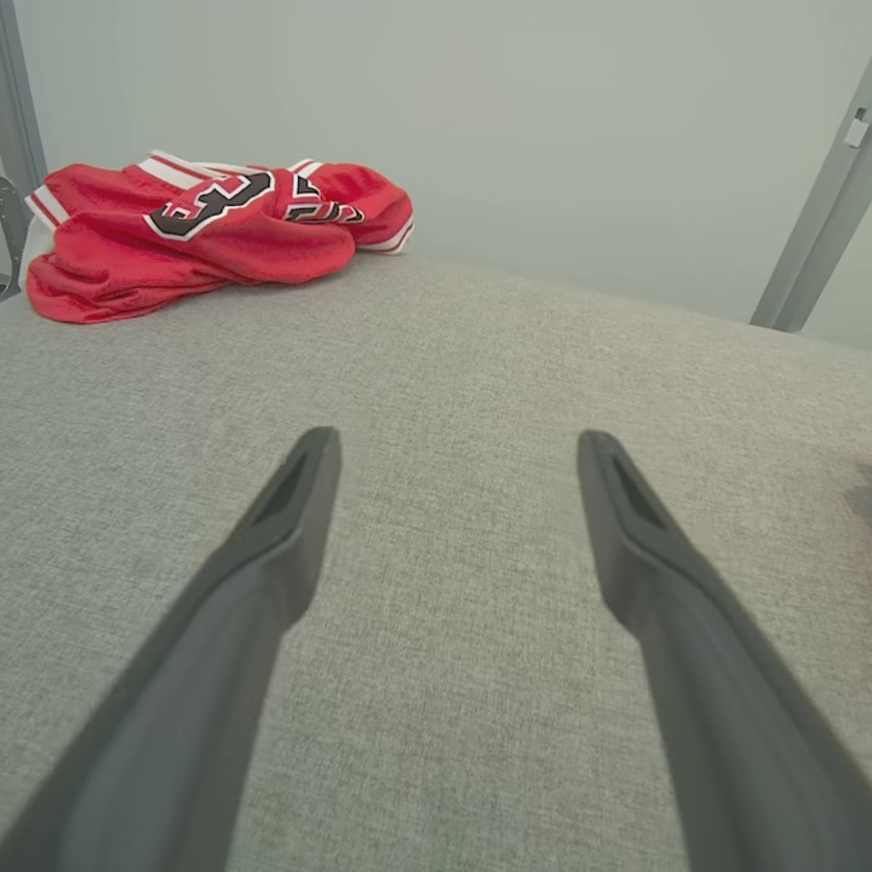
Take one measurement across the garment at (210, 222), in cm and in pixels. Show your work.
Physical size ≈ 26.3 cm
Opposite edges: (24, 253), (403, 191)
Apparent size = √((403 - 24)² + (253 - 191)²) = 384 px
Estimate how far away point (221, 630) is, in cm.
6.8
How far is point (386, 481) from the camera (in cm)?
24.7
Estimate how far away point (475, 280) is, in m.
0.438
